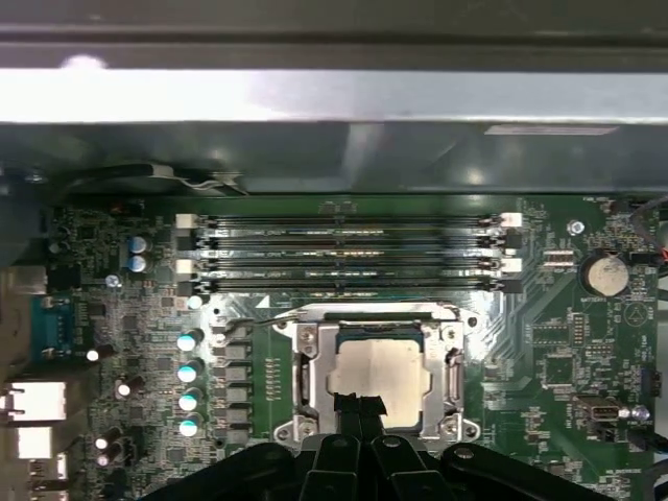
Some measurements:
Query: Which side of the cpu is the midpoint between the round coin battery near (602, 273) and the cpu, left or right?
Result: Right.
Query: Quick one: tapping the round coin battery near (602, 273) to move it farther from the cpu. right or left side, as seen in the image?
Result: Left.
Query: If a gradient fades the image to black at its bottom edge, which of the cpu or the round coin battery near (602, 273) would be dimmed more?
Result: The cpu.
